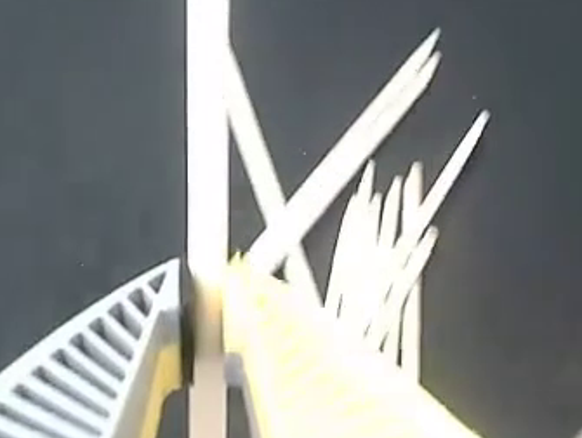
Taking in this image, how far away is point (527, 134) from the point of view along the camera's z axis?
0.400 meters

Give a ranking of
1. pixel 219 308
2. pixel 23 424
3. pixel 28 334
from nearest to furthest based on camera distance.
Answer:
pixel 23 424
pixel 219 308
pixel 28 334

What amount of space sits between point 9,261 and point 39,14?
164mm

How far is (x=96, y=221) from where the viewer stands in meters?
0.385

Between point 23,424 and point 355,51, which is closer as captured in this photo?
point 23,424

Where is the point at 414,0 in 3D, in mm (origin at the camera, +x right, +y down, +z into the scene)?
(71, -125, 445)

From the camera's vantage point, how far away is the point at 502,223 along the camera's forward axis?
37.6 cm

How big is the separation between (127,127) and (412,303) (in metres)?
0.173

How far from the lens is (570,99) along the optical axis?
1.342 feet

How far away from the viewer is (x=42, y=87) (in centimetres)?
42.8

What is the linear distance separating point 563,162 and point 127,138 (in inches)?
8.67

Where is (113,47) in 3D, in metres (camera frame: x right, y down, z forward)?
(-0.102, -0.098, 0.440)

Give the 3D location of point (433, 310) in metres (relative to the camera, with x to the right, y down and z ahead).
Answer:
(0.063, 0.040, 0.356)

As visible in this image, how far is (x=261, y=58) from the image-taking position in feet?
1.414

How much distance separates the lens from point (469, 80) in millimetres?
417

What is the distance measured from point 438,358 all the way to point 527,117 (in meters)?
0.139

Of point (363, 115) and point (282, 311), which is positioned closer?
point (282, 311)

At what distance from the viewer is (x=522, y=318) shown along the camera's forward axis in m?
0.352

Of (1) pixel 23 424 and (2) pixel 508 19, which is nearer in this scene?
(1) pixel 23 424

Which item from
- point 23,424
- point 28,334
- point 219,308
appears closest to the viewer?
point 23,424

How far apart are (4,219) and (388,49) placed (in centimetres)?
22.2

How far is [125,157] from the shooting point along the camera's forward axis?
0.403m

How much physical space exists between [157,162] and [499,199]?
170 millimetres
